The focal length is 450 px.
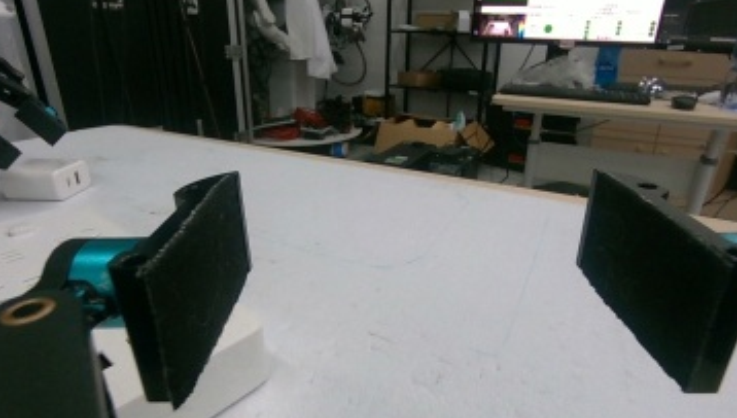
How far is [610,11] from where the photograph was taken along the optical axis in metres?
1.436

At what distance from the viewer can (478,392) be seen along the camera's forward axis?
0.195m

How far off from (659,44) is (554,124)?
1.091 m

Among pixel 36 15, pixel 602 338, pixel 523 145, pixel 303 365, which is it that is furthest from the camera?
pixel 523 145

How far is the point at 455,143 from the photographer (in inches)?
100.59

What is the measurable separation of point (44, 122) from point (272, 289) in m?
0.309

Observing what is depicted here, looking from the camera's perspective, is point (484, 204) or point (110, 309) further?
point (484, 204)

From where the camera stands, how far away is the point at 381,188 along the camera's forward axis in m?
0.450

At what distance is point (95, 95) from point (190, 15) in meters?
0.589

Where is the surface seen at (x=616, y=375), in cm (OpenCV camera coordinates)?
(11.7, 7.8, 20.4)

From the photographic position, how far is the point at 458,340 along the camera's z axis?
22.8cm

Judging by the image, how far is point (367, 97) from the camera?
11.176ft

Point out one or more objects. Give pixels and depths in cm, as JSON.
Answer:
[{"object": "charger", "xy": [42, 180], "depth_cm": 39.4}]

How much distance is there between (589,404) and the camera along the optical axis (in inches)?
7.41

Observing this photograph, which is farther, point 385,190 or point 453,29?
point 453,29

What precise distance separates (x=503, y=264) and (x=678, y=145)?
2.129 metres

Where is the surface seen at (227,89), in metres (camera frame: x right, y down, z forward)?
(-0.721, -0.611, 2.321)

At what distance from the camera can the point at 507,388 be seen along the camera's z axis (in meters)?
0.197
